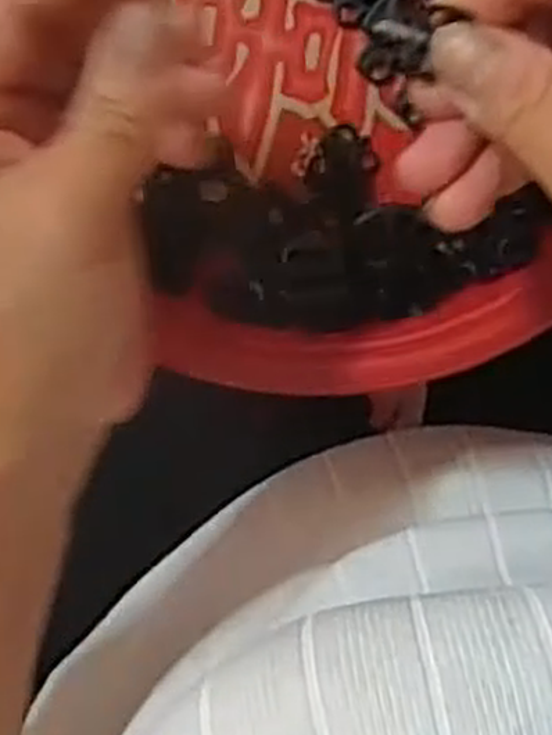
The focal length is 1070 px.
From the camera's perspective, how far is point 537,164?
8.86 inches

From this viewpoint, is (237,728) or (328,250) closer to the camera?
(237,728)

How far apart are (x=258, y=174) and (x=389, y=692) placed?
6.42 inches

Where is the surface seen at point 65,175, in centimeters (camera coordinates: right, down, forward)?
(-4.4, -4.0, 21.9)

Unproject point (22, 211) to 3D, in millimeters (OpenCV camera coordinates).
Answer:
(-53, -32, 217)

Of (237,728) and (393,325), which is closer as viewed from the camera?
(237,728)

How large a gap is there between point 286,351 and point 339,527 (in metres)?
0.070

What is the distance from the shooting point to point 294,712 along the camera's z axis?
0.716ft

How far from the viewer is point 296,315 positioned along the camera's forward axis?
12.53 inches

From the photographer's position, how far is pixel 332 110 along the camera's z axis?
32.3cm

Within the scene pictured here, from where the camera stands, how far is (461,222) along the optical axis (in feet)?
0.827

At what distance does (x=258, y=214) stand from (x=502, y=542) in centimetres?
11.6

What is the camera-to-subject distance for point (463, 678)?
0.724 feet

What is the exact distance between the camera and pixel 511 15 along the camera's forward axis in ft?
0.767

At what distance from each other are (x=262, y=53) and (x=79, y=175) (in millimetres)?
123

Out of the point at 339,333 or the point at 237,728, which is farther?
the point at 339,333

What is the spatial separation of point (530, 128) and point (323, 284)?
0.106 metres

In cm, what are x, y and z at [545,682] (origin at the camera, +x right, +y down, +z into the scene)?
(5.1, 5.9, 21.9)

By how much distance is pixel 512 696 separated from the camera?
217 mm

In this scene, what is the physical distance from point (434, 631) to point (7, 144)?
138 millimetres

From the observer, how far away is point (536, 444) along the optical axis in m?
0.376
